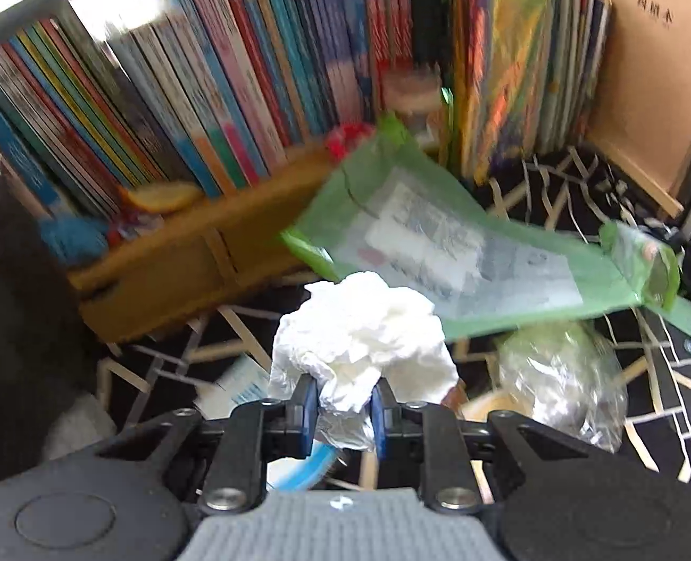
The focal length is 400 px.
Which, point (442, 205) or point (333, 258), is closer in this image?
point (333, 258)

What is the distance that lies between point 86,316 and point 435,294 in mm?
298

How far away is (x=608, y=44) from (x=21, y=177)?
59.5 centimetres

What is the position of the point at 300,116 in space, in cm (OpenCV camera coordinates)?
(-3.9, -14.6, 33.1)

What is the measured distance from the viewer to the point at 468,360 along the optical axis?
0.952 feet

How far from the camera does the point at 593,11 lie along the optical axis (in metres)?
0.29

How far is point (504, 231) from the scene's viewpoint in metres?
0.37

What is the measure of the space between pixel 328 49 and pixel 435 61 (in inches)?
4.06

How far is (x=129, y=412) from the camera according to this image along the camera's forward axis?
27.6 cm

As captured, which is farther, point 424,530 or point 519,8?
point 519,8

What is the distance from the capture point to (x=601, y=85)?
34.7cm

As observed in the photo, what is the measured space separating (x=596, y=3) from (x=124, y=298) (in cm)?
55.1

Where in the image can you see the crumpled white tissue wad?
(363, 334)

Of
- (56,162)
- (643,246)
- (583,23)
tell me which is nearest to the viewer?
(643,246)

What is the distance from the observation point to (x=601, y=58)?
0.32 metres

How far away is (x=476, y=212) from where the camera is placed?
37.9cm

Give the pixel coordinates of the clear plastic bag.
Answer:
[560,376]

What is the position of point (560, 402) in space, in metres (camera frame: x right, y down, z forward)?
(0.126, 0.071, 0.199)

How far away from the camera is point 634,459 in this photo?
212 mm
